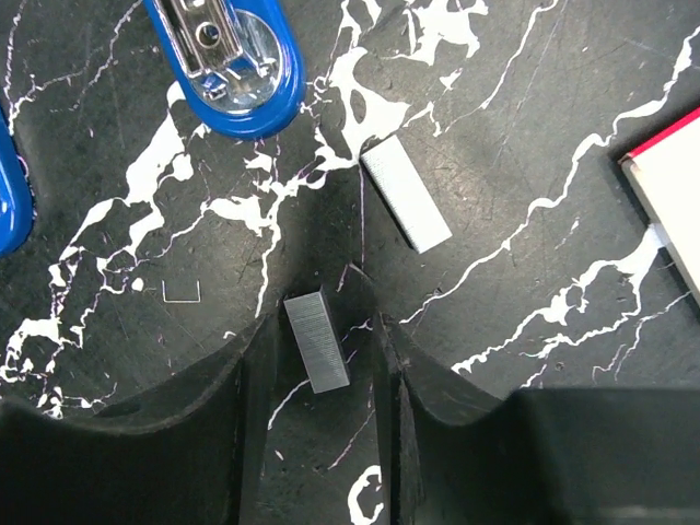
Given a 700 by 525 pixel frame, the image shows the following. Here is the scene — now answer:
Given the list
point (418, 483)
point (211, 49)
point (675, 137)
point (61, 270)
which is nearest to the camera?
point (418, 483)

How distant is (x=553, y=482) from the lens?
0.031 meters

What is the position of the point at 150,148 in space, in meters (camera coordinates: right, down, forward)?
(-0.064, -0.037, 0.151)

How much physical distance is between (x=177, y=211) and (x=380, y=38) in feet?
0.275

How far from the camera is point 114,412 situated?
0.072 m

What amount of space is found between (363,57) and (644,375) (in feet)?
0.467

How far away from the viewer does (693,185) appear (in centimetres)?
14.7

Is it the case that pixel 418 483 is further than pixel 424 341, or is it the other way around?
pixel 424 341

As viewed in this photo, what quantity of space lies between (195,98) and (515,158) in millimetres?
100

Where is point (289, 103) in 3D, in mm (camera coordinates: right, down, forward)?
(-18, -47, 141)

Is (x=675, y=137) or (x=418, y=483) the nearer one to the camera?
(x=418, y=483)

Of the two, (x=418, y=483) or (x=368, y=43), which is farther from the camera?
(x=368, y=43)

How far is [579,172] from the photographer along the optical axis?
149 mm

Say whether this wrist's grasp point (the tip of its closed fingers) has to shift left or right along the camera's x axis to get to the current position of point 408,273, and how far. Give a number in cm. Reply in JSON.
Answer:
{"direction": "right", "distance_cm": 2.8}

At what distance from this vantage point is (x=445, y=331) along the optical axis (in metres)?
0.162

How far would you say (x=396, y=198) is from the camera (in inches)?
5.71

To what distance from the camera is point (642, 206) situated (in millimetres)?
151

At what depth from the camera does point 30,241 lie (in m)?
0.159

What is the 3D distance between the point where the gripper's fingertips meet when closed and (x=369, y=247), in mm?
29

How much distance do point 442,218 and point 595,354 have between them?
7.2 centimetres

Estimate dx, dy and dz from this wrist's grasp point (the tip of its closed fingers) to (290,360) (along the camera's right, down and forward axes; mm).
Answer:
(-12, 15, 17)

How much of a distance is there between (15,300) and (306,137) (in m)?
0.117

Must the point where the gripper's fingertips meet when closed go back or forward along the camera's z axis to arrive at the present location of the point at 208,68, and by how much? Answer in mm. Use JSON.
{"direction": "back", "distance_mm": 33}

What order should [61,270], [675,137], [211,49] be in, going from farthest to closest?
[61,270] → [675,137] → [211,49]

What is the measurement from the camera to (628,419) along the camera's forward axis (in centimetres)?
3.3

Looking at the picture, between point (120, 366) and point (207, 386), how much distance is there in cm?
10.1

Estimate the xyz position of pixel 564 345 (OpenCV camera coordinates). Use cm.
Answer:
(7.4, 2.8, 16.2)
